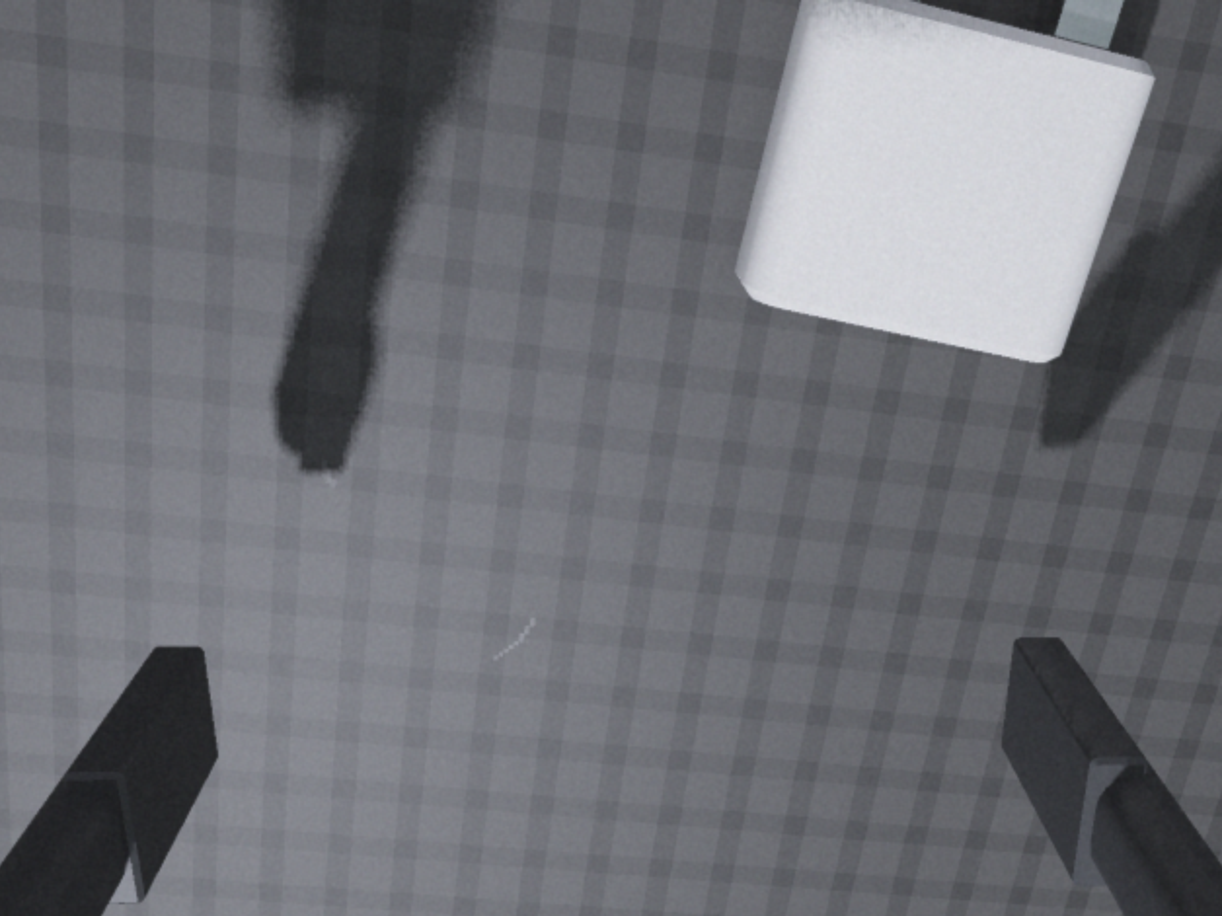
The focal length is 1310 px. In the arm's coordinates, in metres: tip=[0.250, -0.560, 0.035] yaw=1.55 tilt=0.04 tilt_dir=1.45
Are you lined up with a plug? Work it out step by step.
Plug: at (942, 170)
Where the gripper would land: (603, 555)
Offset right in the image ≈ 0.036 m
Offset up in the image ≈ 0.052 m
Image right, in the arm's axes = (cos(yaw), sin(yaw)) = (cos(1.55), sin(1.55)) = (0.021, 1.000)
Image up, in the arm's axes = (-sin(yaw), cos(yaw)) = (-1.000, 0.021)
Move = offset right × image right + offset up × image up = 0.036 × (0.021, 1.000) + 0.052 × (-1.000, 0.021) = (-0.051, 0.037) m
New position = tip + move = (0.250, -0.560) + (-0.051, 0.037) = (0.199, -0.523) m
Distance to move = √((-0.051)² + 0.037²) = 0.063 m
Lined up (within 0.02 m)? 0.063 ≥ 0.02, so no
